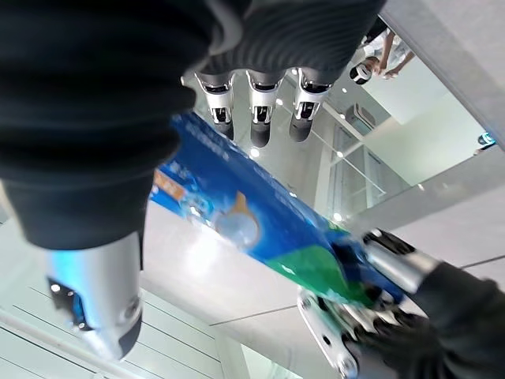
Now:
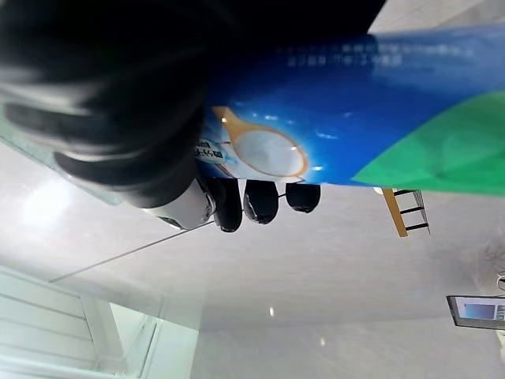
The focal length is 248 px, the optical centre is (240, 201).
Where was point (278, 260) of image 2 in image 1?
hidden
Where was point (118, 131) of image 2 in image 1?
on the gripper
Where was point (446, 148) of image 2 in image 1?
moved
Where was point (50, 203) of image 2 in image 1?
[223, 263]
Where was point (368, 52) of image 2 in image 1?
moved
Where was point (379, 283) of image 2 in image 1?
out of view
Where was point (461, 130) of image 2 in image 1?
moved
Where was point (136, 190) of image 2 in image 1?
on the gripper
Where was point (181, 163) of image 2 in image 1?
on the gripper
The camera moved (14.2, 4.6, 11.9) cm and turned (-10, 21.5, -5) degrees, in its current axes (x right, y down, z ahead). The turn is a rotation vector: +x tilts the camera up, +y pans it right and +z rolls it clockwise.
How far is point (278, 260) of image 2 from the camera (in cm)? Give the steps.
Match in image 1: hidden, so can't triangulate
Depth ≈ 89.6 cm
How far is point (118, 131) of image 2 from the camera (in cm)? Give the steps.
Match in image 1: it moves with the camera, so can't triangulate
Depth ≈ 5.8 cm
